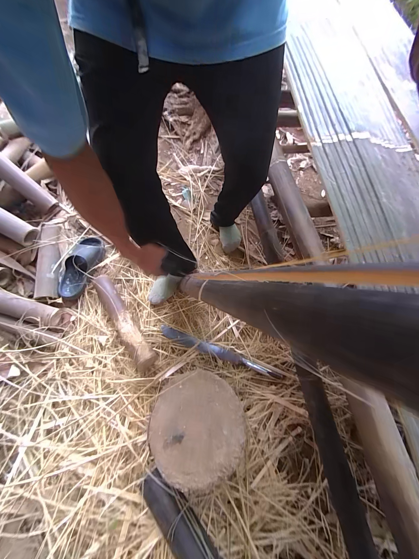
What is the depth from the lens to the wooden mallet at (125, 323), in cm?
76.3
